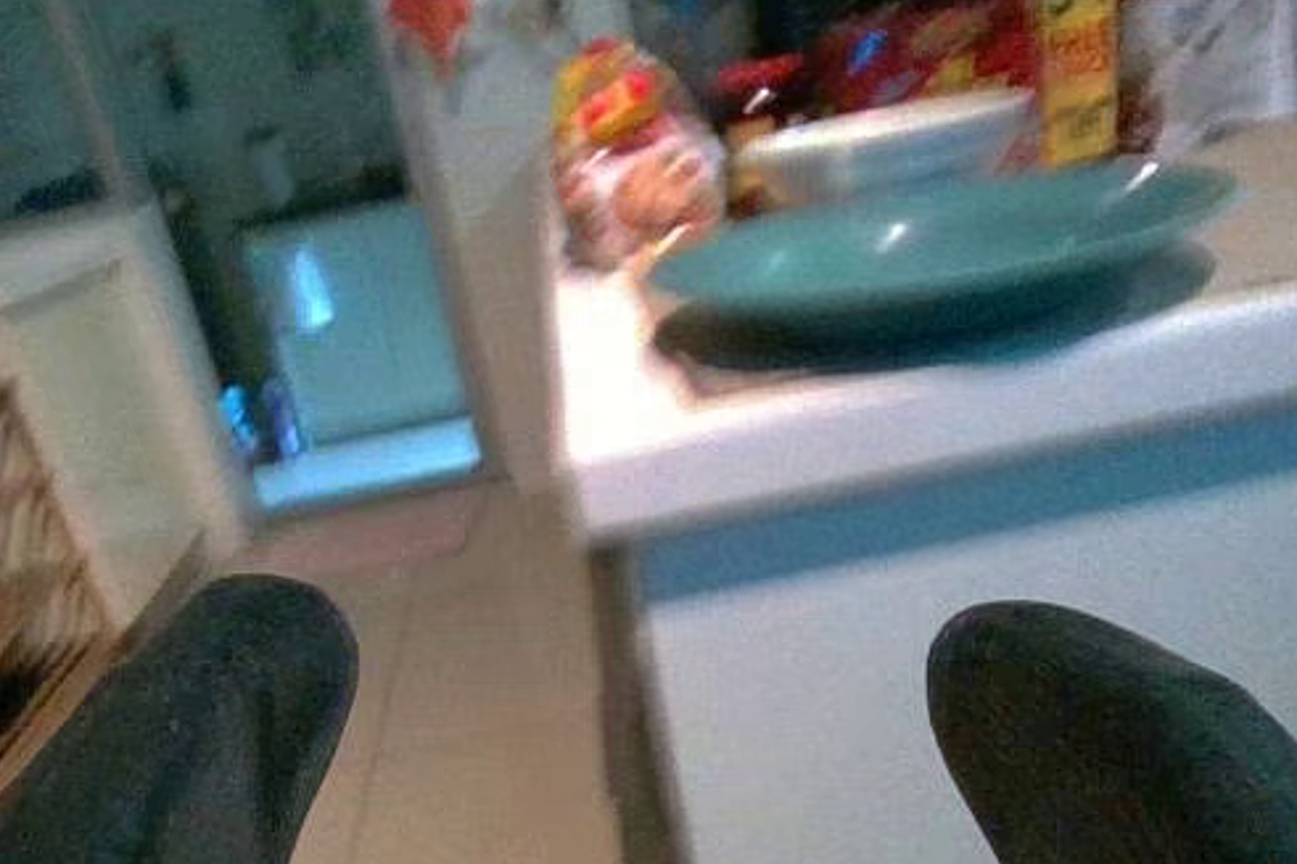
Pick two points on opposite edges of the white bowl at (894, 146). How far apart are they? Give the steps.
Actual size ≈ 14.2 cm
Edges: (753, 172), (1023, 123)
Size in pixels = √((1023 − 753)² + (172 − 123)²) = 274 px
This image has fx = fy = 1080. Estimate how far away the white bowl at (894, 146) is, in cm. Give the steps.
Depth = focal length × actual size / size in pixels = 1080 × 14.2 / 274 = 56.0 cm
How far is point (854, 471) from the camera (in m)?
0.396
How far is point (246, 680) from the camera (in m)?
0.079
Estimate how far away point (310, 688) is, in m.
0.089
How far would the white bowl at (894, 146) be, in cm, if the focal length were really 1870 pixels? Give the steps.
Depth = focal length × actual size / size in pixels = 1870 × 14.2 / 274 = 96.9 cm
